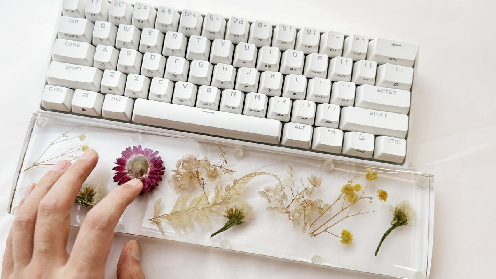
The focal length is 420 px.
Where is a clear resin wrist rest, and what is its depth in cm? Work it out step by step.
Location: (251, 197)
Edges: (22, 153), (430, 234)
Size in pixels = √((430 - 22)² + (234 - 153)²) = 416 px
True size ≈ 32.9 cm
Depth = focal length · true size / size in pixels = 420 · 32.9 / 416 = 33.2 cm
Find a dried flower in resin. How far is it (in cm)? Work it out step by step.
Location: (399, 218)
Edges: (374, 255), (410, 203)
Size in pixels = √((410 - 374)² + (255 - 203)²) = 63 px
True size ≈ 4.9 cm
Depth = focal length · true size / size in pixels = 420 · 4.9 / 63 = 32.7 cm
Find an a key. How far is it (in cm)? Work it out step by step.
Location: (206, 121)
Edges: (132, 110), (280, 133)
Size in pixels = √((280 - 132)² + (133 - 110)²) = 150 px
True size ≈ 11.5 cm
Depth = focal length · true size / size in pixels = 420 · 11.5 / 150 = 32.2 cm
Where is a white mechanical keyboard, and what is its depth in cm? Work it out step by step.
Location: (232, 77)
Edges: (52, 51), (409, 105)
Size in pixels = √((409 - 52)² + (105 - 51)²) = 361 px
True size ≈ 28.3 cm
Depth = focal length · true size / size in pixels = 420 · 28.3 / 361 = 32.9 cm
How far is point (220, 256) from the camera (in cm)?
33.7
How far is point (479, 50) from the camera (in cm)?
37.4
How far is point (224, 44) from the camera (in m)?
0.330
